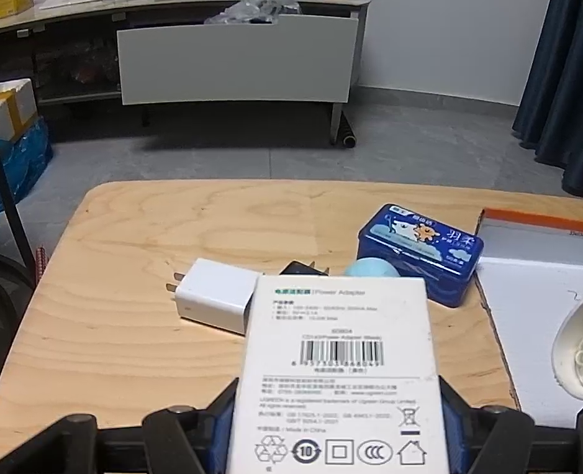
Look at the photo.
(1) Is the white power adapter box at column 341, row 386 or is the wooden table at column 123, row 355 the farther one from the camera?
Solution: wooden table
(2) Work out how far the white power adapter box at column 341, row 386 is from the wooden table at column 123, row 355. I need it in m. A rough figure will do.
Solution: 0.20
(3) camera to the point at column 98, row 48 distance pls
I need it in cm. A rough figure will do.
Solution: 119
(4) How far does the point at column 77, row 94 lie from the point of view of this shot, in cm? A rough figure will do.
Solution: 122
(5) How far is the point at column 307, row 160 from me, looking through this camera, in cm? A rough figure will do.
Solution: 129
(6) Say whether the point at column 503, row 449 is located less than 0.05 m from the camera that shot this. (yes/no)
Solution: no
